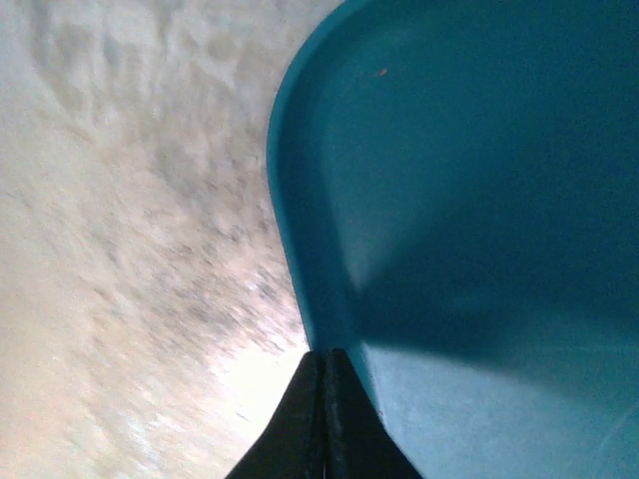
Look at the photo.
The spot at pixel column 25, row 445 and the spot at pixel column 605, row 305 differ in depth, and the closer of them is the spot at pixel column 605, row 305.
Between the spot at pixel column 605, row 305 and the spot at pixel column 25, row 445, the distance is 0.238 m.
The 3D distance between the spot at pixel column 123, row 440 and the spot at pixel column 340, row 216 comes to 0.132 m.
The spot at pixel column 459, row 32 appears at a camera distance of 0.083 m.
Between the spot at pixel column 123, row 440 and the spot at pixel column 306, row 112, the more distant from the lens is the spot at pixel column 123, row 440.
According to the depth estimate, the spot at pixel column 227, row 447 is 0.135 m from the camera.
